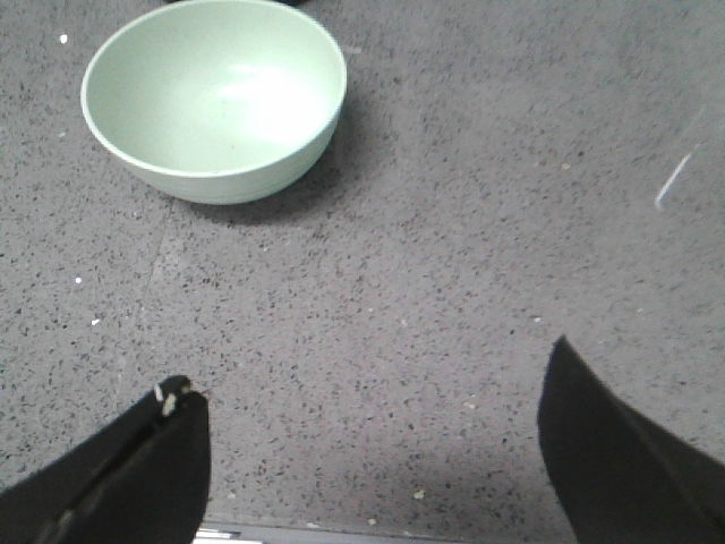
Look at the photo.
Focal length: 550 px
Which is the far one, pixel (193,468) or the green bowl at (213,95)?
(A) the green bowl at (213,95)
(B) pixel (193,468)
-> (A)
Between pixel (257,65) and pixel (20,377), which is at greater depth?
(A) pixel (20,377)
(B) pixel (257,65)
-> (B)
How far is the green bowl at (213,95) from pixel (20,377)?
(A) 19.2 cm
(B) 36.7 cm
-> (A)
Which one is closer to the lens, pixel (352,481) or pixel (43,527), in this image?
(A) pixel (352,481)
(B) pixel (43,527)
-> (B)
